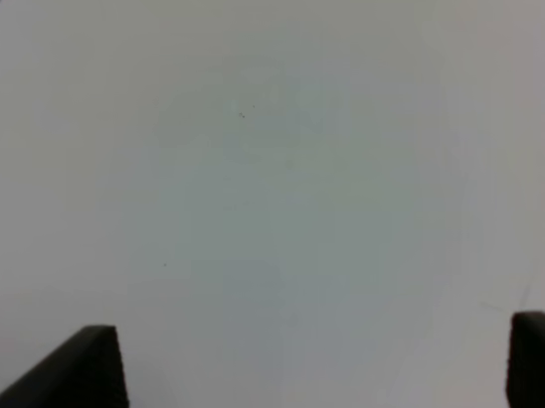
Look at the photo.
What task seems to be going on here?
No clear task can be made out, as the gripper just seems to be over a bare surface with nothing to handle.
From this vantage point, how far off is the bare white counter at pixel (268, 156)?
41.0 cm
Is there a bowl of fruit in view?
No, there is no bowl of fruit in view.
Tell me how far into the scene the spot at (195, 272) sits, measured from the camera.
36.0 cm
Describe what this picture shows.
A plain, pale grey surface with a few tiny dark specks and faint marks fills the view, with dark gripper tips poking in at the bottom left and lower right.
